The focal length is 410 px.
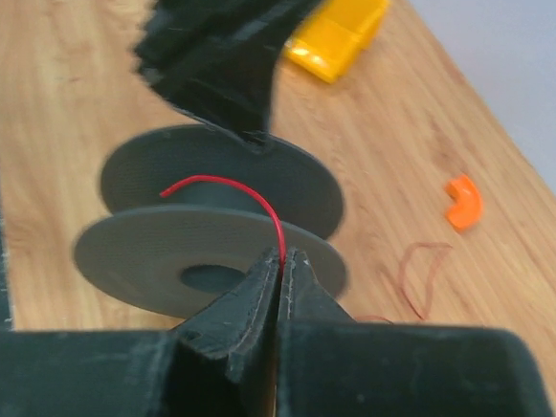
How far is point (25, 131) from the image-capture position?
45.5cm

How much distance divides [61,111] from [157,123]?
0.345ft

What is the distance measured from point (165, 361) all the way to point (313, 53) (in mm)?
588

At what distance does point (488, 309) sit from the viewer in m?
0.47

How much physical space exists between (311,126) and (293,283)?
472 millimetres

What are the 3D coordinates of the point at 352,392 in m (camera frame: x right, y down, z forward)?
(0.006, 0.014, 0.030)

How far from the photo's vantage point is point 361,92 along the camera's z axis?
2.037ft

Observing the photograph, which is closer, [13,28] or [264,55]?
[264,55]

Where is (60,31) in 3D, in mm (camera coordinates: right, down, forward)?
(-282, -231, 543)

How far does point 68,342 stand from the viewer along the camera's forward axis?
34mm

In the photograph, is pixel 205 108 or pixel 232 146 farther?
pixel 232 146

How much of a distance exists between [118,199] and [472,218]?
1.399ft

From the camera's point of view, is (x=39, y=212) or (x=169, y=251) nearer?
(x=169, y=251)

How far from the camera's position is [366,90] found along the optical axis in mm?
625

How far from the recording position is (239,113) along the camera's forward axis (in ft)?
0.77

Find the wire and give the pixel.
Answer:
(249, 189)

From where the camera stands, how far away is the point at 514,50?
2.040 feet

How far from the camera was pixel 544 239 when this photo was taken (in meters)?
0.55
